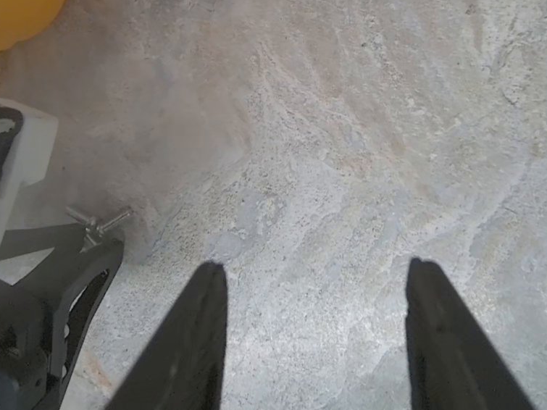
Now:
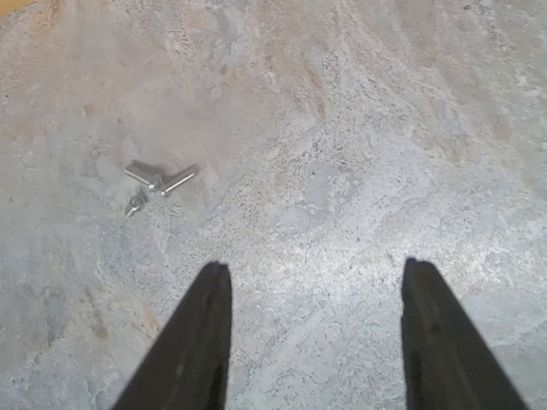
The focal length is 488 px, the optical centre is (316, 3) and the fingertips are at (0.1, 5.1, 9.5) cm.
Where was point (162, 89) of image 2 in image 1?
[105, 135]
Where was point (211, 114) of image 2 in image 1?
[151, 154]
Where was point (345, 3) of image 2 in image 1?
[265, 47]
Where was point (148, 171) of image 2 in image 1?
[90, 214]
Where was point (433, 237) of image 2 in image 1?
[348, 248]
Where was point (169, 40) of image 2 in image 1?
[111, 90]
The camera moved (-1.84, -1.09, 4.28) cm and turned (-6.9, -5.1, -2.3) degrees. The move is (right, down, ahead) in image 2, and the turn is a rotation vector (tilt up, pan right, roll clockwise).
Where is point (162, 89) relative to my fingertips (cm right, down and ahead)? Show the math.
Match in image 1: (105, 135)
Lens distortion: small, but non-square pixels can throw off triangulation
Depth by eye ≈ 27.1 cm
Right of the camera ≈ -8.5 cm
Down from the camera ≈ 4.4 cm
Offset = (right, down, depth) - fingertips = (-8.5, 4.4, 27.1) - (0.1, 5.1, 9.5) = (-8.6, -0.7, 17.6) cm
Would the fingertips close on that exact spot? no
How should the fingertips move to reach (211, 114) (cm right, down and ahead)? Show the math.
Match in image 1: (151, 154)
Lens distortion: small, but non-square pixels can throw off triangulation
Depth by eye ≈ 26.1 cm
Right of the camera ≈ -5.6 cm
Down from the camera ≈ 5.5 cm
Offset = (right, down, depth) - fingertips = (-5.6, 5.5, 26.1) - (0.1, 5.1, 9.5) = (-5.7, 0.4, 16.6) cm
Would the fingertips close on that exact spot? no
